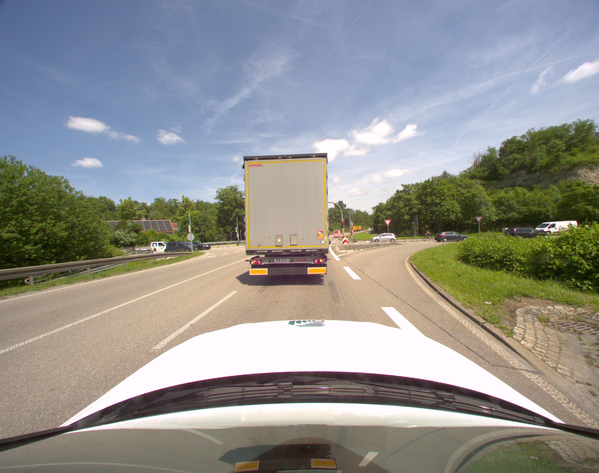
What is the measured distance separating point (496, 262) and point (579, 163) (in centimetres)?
11570

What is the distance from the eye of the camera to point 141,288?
7153 mm

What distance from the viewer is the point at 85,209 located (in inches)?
702

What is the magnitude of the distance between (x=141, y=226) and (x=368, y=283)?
199ft

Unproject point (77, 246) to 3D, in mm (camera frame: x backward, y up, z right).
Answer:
(-15999, -803, -16137)

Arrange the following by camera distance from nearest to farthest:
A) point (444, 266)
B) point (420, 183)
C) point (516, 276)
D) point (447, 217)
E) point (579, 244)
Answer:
point (579, 244)
point (516, 276)
point (444, 266)
point (447, 217)
point (420, 183)

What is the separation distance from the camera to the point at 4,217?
13.0m

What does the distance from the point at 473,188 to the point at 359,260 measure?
48.5 m

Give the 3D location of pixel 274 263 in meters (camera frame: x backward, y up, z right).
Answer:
(-7.80, -0.97, -1.01)

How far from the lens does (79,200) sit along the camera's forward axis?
56.4ft

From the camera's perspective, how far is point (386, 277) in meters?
7.79

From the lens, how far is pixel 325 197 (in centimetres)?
677

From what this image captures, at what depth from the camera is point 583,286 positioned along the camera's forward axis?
16.0ft

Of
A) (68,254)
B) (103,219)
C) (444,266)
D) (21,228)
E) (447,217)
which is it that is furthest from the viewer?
(447,217)

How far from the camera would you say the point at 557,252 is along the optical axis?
5.55m

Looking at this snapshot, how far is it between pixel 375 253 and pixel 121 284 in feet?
49.6

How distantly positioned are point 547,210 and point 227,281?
72623 mm

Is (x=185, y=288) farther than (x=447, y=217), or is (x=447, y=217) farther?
(x=447, y=217)

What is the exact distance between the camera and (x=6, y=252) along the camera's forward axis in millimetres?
12432

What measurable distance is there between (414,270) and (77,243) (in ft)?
70.0

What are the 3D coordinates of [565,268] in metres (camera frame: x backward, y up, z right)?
(-5.31, -0.77, 6.21)

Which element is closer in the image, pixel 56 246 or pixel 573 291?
pixel 573 291

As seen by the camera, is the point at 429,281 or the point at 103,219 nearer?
the point at 429,281
